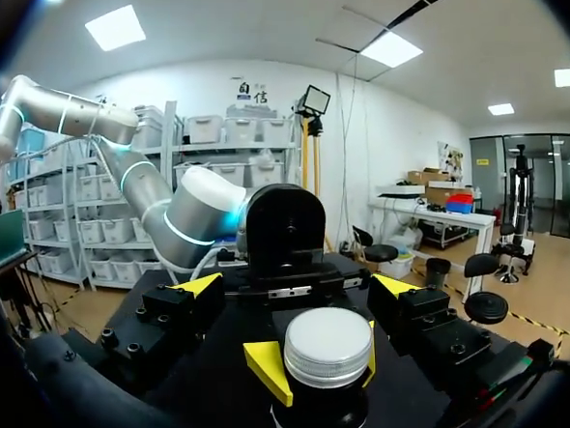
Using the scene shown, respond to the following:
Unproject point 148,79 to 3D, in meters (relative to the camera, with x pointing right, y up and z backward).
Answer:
(-1.715, 1.604, -1.654)

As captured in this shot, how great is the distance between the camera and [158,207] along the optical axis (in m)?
0.31

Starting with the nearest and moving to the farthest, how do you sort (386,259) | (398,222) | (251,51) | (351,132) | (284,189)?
(284,189), (386,259), (251,51), (351,132), (398,222)

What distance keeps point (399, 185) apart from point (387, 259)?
1.04 m

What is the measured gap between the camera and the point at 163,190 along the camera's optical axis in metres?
0.34

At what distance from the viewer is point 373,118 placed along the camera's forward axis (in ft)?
8.15

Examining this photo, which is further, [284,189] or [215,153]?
[215,153]

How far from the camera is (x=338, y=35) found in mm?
1438

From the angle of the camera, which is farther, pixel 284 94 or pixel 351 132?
pixel 351 132

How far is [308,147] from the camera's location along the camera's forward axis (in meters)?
2.25

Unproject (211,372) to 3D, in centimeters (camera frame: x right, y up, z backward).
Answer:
(-11.4, -23.5, -21.9)

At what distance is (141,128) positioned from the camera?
51.91 inches

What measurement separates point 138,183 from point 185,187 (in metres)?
0.15

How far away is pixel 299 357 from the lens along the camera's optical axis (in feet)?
0.22

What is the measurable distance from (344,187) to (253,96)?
159.4 cm

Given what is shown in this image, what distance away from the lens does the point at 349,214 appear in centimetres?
257.0

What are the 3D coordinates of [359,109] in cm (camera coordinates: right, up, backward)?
(101.9, 144.3, -241.3)

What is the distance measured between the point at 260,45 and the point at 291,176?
155.0 cm

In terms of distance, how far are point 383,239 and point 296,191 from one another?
2849mm

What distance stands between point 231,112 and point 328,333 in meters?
2.37

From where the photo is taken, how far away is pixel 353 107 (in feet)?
7.81

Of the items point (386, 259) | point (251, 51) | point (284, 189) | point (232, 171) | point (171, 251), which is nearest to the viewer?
point (284, 189)

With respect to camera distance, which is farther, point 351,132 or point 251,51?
point 351,132
